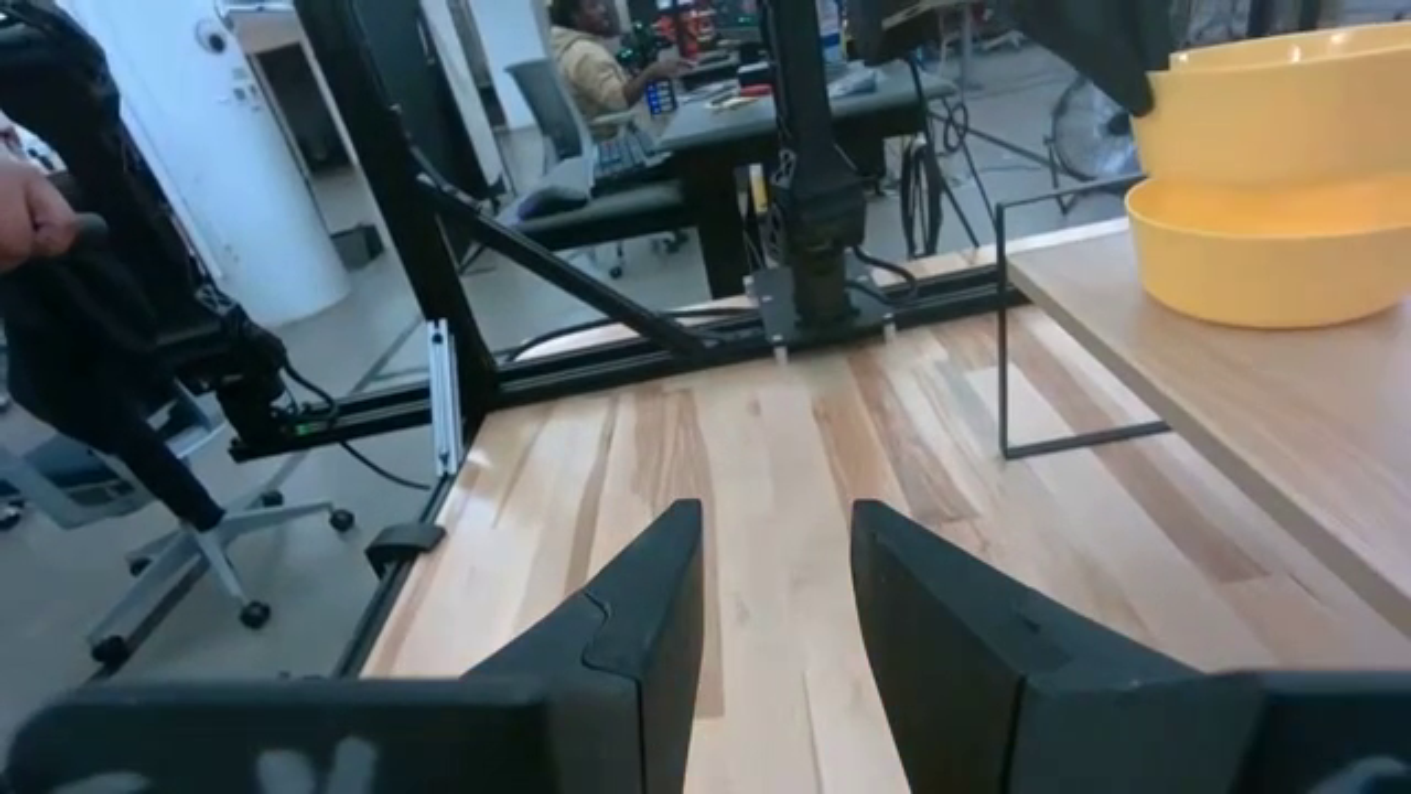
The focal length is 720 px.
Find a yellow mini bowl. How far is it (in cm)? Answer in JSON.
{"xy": [1262, 256], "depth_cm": 28.2}
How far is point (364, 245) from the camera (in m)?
4.942
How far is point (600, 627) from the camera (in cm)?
6.6
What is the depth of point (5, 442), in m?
1.684
